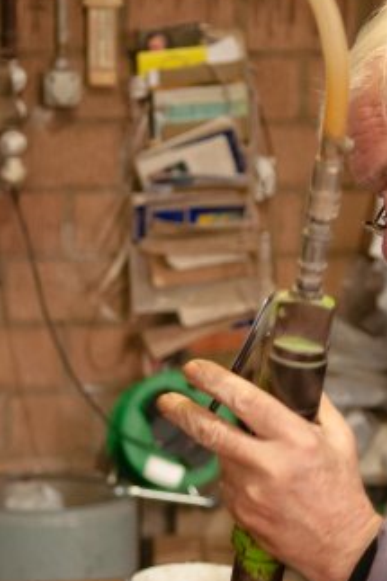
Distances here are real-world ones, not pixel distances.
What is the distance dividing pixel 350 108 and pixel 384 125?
0.06 meters

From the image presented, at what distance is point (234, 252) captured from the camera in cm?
437

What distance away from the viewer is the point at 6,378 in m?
4.45

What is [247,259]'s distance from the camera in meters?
4.39

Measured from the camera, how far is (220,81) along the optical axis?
4341 mm

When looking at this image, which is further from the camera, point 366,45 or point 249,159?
point 249,159

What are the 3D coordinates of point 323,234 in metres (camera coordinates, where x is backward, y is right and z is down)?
(-1.43, 0.12, -0.05)

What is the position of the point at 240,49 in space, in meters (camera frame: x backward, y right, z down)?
(-4.36, 0.13, -0.66)

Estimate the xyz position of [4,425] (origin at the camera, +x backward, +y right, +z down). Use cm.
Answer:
(-446, -53, 38)

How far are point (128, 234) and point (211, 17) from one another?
2.08 ft

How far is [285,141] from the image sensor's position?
441cm

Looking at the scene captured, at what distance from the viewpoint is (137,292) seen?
438 centimetres

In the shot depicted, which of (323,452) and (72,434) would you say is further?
(72,434)

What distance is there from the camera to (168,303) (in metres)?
4.38

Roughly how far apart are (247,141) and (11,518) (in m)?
1.23

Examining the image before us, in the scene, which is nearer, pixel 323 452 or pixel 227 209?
pixel 323 452

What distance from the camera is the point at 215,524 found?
447cm

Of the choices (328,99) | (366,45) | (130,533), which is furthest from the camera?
(130,533)

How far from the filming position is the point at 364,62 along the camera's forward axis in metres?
1.68

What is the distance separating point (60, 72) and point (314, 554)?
9.95 ft

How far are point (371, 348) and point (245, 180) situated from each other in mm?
592

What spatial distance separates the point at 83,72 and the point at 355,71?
2.71 m

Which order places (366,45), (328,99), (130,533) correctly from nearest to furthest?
(328,99) → (366,45) → (130,533)
